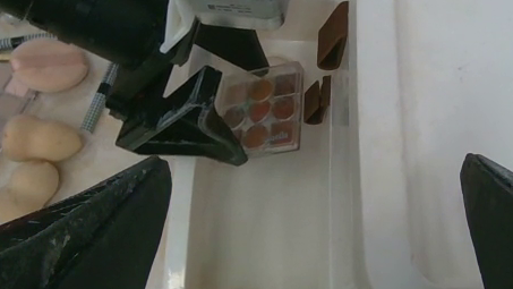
What's the fingertip-to-target distance if the target is the brown clip seen at x=333, y=33 in cm? 10.5
